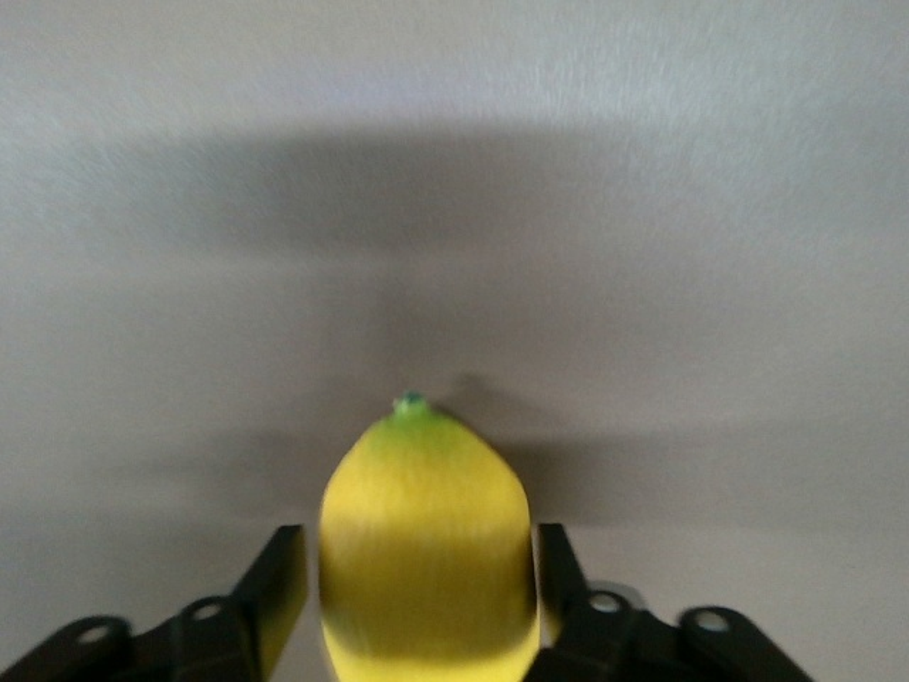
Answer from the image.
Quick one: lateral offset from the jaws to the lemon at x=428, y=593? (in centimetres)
0.4 to the right
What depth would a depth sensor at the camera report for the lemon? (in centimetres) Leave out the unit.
12.2
